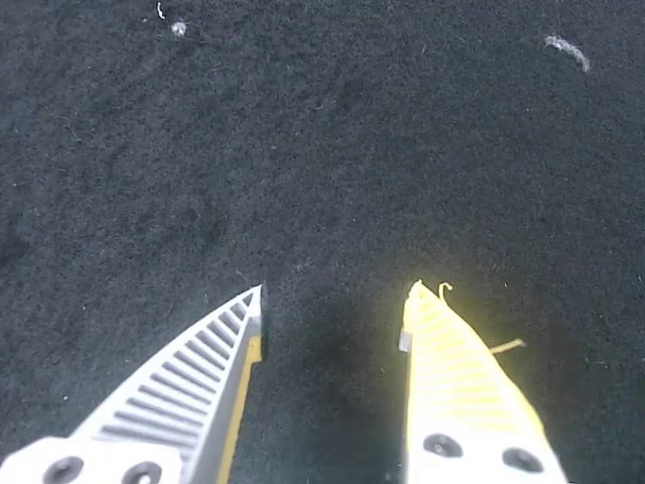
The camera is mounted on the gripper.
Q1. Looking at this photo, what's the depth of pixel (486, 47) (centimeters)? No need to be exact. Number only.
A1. 22

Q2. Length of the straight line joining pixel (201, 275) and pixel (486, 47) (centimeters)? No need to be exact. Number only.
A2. 17

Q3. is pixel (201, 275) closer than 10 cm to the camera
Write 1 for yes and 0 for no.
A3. 0

